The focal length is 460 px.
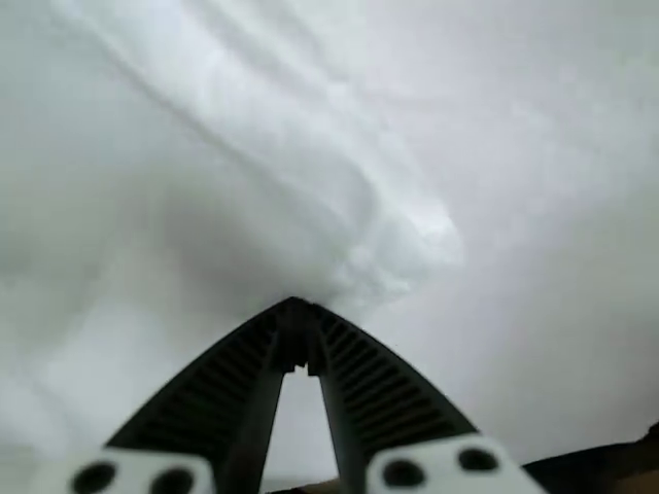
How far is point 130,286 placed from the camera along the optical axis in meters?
0.157

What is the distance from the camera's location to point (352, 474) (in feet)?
0.268

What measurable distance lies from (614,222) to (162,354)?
16.3 centimetres

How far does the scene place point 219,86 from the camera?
0.113 m

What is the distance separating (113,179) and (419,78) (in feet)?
0.283

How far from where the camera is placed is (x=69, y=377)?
0.620ft

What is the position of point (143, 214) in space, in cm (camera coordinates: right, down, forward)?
(-5.5, -0.9, 13.7)

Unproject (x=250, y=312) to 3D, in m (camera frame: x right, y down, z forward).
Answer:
(-0.028, 0.023, 0.165)

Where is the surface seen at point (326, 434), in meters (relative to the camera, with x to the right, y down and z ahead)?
(-0.001, 0.090, 0.222)

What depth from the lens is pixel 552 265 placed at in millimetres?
153

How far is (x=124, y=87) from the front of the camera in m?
0.113

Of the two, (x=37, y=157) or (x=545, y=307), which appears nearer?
(x=37, y=157)

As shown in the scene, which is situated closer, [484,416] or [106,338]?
[106,338]

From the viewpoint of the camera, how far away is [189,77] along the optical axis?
0.112 m

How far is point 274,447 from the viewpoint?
22.8 centimetres

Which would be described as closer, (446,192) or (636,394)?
(446,192)

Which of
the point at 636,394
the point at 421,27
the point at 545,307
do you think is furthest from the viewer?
the point at 636,394

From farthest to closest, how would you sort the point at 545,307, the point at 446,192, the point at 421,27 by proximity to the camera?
the point at 545,307 > the point at 446,192 > the point at 421,27

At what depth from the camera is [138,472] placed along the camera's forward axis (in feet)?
0.235

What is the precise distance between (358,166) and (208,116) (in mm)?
41

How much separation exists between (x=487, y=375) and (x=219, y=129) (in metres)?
0.145

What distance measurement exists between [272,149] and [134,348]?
10.3 cm
